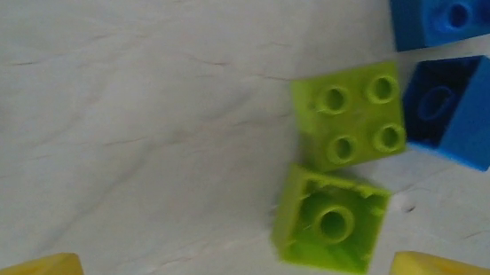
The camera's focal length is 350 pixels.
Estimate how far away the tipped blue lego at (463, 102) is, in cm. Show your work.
Physical size: about 3.1 cm
Edges: (443, 155), (481, 55)
Size in the image = sqrt((481 - 443)^2 + (155 - 55)^2) = 107 px
Distance = focal length * physical size / size in the image = 350 * 3.1 / 107 = 10.1 cm
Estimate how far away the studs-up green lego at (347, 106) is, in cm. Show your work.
Physical size: about 3.0 cm
Edges: (340, 71), (359, 162)
Size in the image = sqrt((359 - 340)^2 + (162 - 71)^2) = 93 px
Distance = focal length * physical size / size in the image = 350 * 3.0 / 93 = 11.3 cm
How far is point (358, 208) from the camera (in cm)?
11.8
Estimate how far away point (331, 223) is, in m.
0.120
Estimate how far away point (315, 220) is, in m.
0.117
